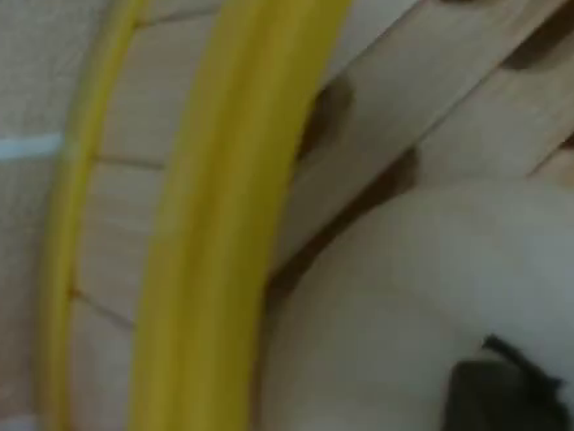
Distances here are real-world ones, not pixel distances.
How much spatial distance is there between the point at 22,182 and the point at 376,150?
49mm

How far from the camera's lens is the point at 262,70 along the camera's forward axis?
0.363 feet

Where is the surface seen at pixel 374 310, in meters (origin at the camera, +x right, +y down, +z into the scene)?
(0.009, 0.010, 0.127)

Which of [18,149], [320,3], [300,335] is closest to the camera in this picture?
[320,3]

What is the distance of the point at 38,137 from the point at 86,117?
1.2 cm

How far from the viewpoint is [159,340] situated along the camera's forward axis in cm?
11.4

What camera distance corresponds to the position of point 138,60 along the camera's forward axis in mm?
148

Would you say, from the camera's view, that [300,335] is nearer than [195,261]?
No

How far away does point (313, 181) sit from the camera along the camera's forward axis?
0.15 meters

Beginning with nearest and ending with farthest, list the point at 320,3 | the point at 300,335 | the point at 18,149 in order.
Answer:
the point at 320,3 < the point at 300,335 < the point at 18,149

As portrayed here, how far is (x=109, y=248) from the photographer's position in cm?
13.8

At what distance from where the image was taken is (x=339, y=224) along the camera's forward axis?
0.15m

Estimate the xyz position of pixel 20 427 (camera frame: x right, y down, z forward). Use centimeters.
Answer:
(-3.8, 3.0, 16.5)

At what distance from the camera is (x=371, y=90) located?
15.4cm

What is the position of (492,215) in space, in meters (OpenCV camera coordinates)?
(0.021, 0.000, 0.129)

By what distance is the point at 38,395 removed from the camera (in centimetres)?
16.4

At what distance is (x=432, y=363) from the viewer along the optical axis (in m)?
0.12

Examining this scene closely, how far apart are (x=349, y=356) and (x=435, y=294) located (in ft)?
0.04

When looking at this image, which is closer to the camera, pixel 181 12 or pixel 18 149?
pixel 181 12

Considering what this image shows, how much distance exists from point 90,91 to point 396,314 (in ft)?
0.18
